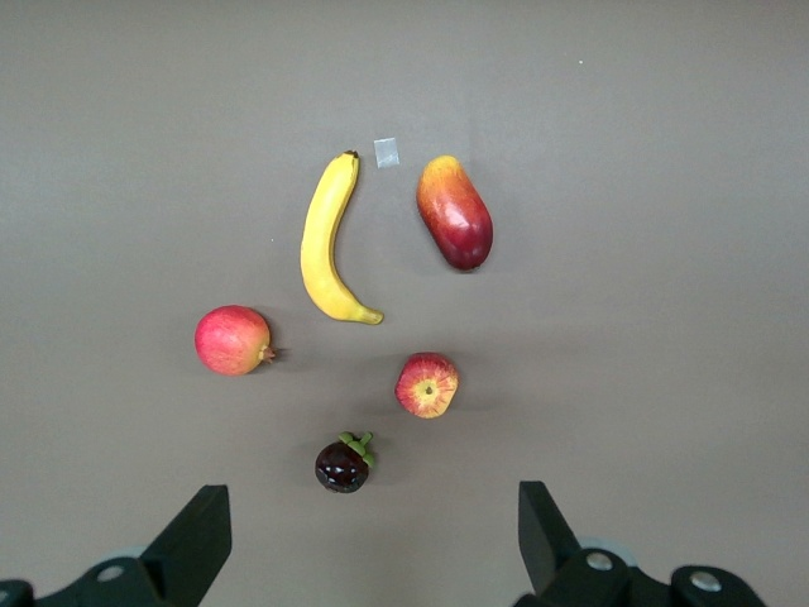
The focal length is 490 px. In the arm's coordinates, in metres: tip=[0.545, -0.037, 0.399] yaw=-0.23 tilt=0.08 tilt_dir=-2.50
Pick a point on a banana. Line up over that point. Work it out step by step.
Banana: pixel (324, 285)
Spot straight below the gripper: (418, 309)
Gap right in the image ≈ -0.100 m
Gap up in the image ≈ 0.033 m
Image right, in the arm's axes = (cos(yaw), sin(yaw)) = (cos(-0.23), sin(-0.23)) = (0.974, -0.228)
Image up, in the arm's axes = (-sin(yaw), cos(yaw)) = (0.228, 0.974)
Move = gap right · image right + gap up · image up = -0.100 · (0.974, -0.228) + 0.033 · (0.228, 0.974) = (-0.090, 0.055) m
Target = tip + move = (0.545, -0.037) + (-0.090, 0.055) = (0.455, 0.018) m
Distance to move = √((-0.090)² + 0.055²) = 0.105 m
Lined up before moving (within 0.02 m)? 0.105 ≥ 0.02, so no
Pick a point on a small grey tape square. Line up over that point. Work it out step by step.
Small grey tape square: pixel (386, 151)
Spot straight below the gripper: (418, 309)
Gap right in the image ≈ -0.032 m
Gap up in the image ≈ 0.177 m
Image right, in the arm's axes = (cos(yaw), sin(yaw)) = (cos(-0.23), sin(-0.23)) = (0.974, -0.228)
Image up, in the arm's axes = (-sin(yaw), cos(yaw)) = (0.228, 0.974)
Move = gap right · image right + gap up · image up = -0.032 · (0.974, -0.228) + 0.177 · (0.228, 0.974) = (0.009, 0.180) m
Target = tip + move = (0.545, -0.037) + (0.009, 0.180) = (0.554, 0.143) m
Distance to move = √(0.009² + 0.180²) = 0.180 m
Lined up before moving (within 0.02 m)? 0.180 ≥ 0.02, so no
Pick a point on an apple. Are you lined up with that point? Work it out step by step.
Apple: pixel (427, 378)
Spot straight below the gripper: (418, 309)
Gap right in the image ≈ 0.011 m
Gap up in the image ≈ -0.064 m
Image right, in the arm's axes = (cos(yaw), sin(yaw)) = (cos(-0.23), sin(-0.23)) = (0.974, -0.228)
Image up, in the arm's axes = (-sin(yaw), cos(yaw)) = (0.228, 0.974)
Move = gap right · image right + gap up · image up = 0.011 · (0.974, -0.228) + (-0.064) · (0.228, 0.974) = (-0.004, -0.065) m
Target = tip + move = (0.545, -0.037) + (-0.004, -0.065) = (0.541, -0.102) m
Distance to move = √((-0.004)² + (-0.065)²) = 0.065 m
Lined up (within 0.02 m)? 0.065 ≥ 0.02, so no
